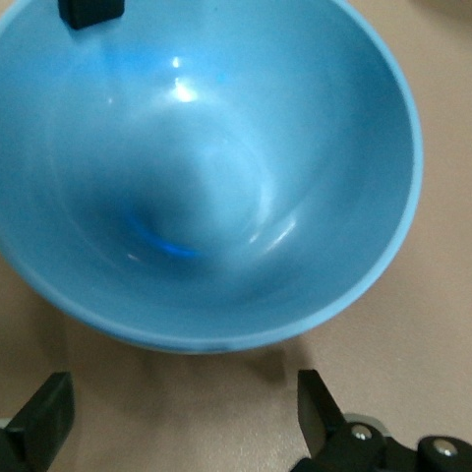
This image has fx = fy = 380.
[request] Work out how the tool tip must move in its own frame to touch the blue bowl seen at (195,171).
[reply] 0.1in right / 3.5in up / 0.9in forward
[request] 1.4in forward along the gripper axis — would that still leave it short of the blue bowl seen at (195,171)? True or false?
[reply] false
